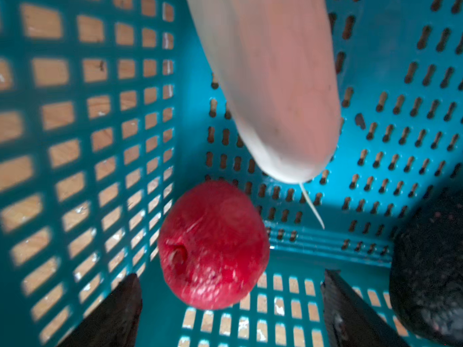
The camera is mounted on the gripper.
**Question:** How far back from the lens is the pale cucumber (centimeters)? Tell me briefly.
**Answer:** In camera coordinates, the pale cucumber has a depth of 7.6 centimeters.

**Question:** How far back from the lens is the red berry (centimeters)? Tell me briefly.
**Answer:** In camera coordinates, the red berry has a depth of 10.0 centimeters.

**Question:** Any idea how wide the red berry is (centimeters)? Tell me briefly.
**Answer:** To fit around the red berry, the fingers should spread 5.5 centimeters.

